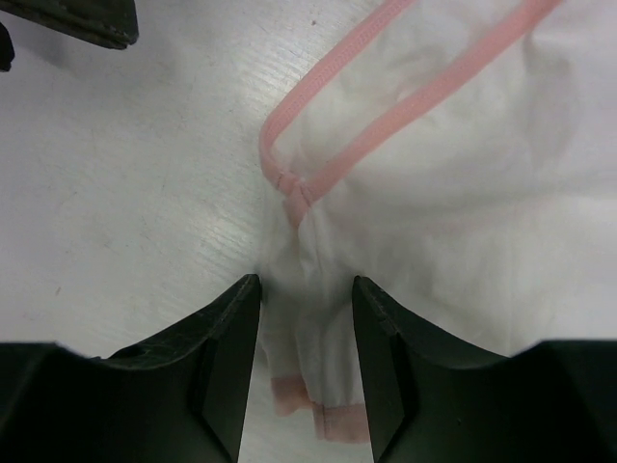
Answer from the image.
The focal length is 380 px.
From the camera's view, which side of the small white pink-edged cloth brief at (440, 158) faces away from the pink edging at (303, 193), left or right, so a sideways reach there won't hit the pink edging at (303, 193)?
right
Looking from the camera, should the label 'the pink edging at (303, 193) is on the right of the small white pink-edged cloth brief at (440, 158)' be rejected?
yes
